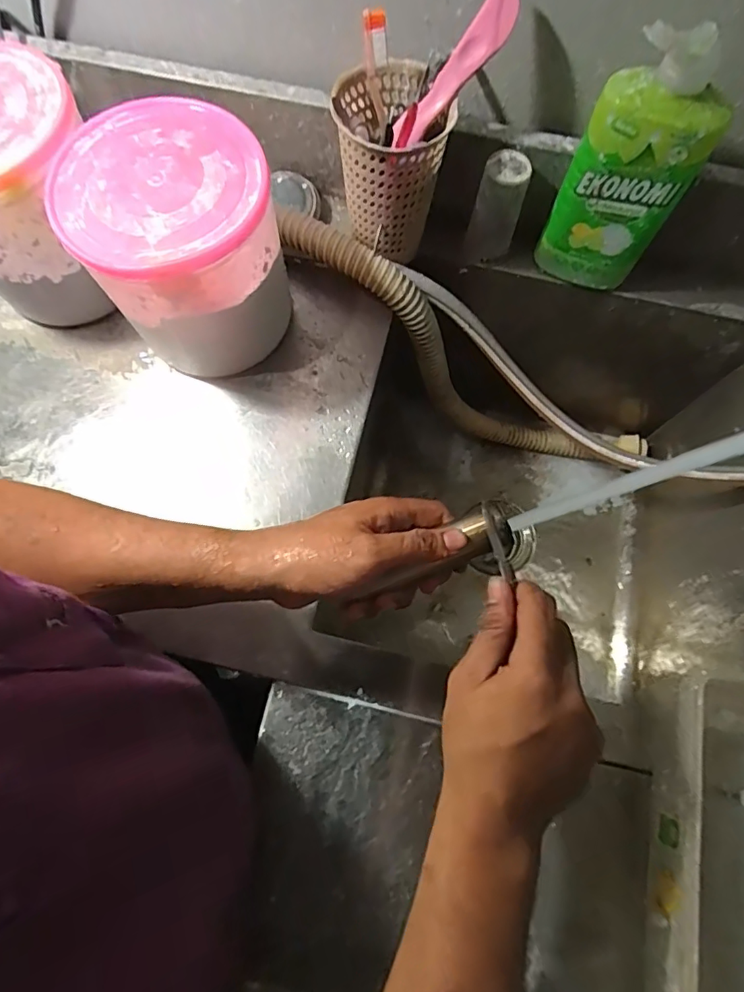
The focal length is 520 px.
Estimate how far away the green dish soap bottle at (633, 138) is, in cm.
44.2
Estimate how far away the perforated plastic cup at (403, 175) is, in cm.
47.8
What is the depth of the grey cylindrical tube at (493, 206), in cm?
50.9
